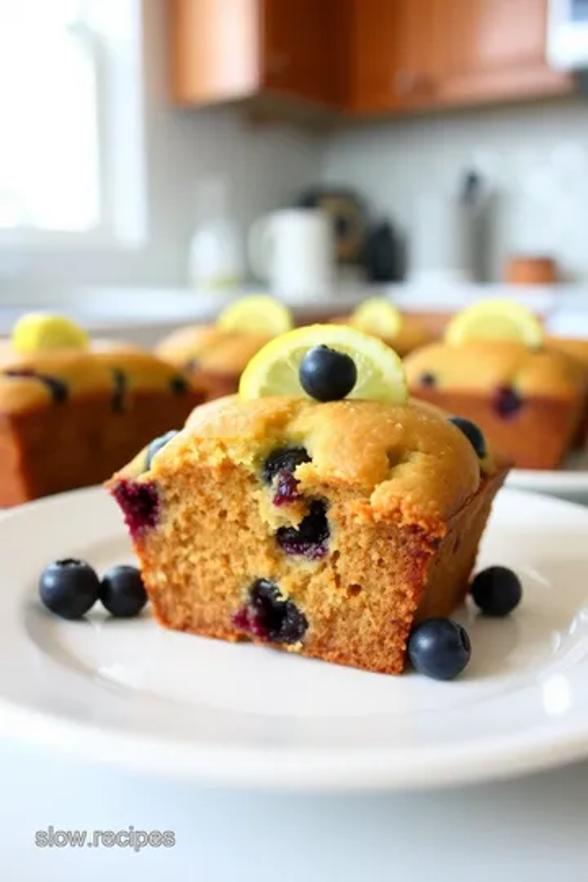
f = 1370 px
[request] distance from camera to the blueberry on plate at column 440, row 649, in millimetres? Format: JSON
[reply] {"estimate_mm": 313}
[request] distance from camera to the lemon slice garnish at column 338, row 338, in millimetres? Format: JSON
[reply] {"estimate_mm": 352}
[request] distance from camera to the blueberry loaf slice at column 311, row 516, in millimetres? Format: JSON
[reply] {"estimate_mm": 336}
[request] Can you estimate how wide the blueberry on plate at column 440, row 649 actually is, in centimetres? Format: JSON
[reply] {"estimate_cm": 1.5}
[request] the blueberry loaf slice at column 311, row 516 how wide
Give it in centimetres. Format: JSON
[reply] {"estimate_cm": 8.1}
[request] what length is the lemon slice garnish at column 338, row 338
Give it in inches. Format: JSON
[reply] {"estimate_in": 1.6}
